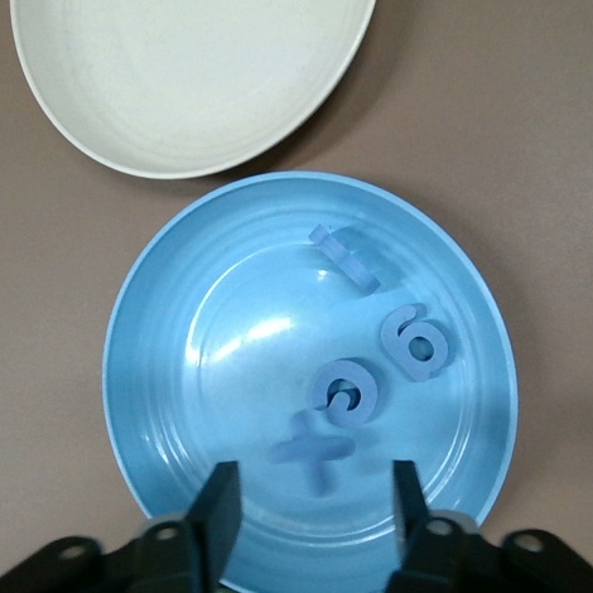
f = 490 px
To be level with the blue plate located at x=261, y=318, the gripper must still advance 0.09 m.
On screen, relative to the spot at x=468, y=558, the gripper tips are higher.
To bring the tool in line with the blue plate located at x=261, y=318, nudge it left.
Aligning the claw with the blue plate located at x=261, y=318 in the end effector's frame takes 0.03 m left and 0.04 m up.
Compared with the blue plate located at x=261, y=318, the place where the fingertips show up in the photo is lower.
